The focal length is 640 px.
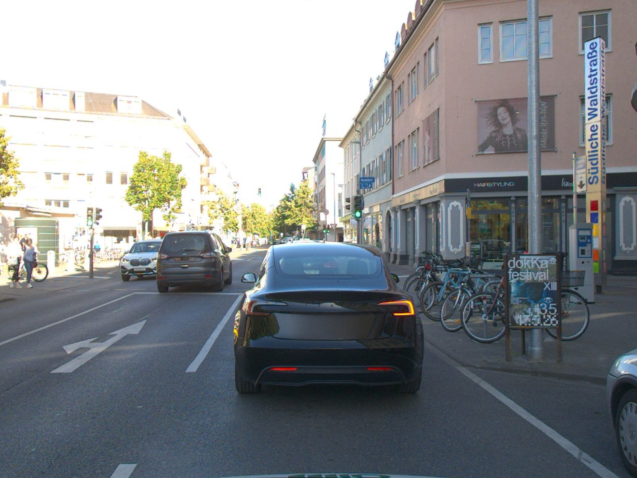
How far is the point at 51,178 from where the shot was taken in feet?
254

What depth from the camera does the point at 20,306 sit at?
52.6ft

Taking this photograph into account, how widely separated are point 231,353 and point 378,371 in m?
3.55

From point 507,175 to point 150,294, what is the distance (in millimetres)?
15312

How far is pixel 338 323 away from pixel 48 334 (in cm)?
698

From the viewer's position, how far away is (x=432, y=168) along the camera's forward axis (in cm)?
2927

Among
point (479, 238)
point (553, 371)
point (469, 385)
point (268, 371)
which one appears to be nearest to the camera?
point (268, 371)

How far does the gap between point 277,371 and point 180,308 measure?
9353mm

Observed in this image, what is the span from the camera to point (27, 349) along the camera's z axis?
9.13 meters

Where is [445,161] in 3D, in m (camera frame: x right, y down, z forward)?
(5.32, -3.10, 26.95)

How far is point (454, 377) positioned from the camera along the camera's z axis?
283 inches

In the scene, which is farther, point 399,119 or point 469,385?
point 399,119

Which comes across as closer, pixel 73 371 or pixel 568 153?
pixel 73 371

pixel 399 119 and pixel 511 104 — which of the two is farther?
pixel 399 119

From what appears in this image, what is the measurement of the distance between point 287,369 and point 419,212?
27.2m

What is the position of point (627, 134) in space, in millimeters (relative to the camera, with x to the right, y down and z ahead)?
(11822, -3819, 24854)

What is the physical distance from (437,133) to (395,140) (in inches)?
407

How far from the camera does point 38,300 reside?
1749cm

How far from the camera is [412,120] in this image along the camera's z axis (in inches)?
1324

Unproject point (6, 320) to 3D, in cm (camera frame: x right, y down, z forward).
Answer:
(-641, 159, 1307)

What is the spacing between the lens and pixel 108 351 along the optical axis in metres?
8.75

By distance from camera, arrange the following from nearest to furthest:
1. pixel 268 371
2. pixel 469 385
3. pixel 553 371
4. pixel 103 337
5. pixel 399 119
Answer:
pixel 268 371 → pixel 469 385 → pixel 553 371 → pixel 103 337 → pixel 399 119

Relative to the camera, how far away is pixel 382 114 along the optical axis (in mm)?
43073
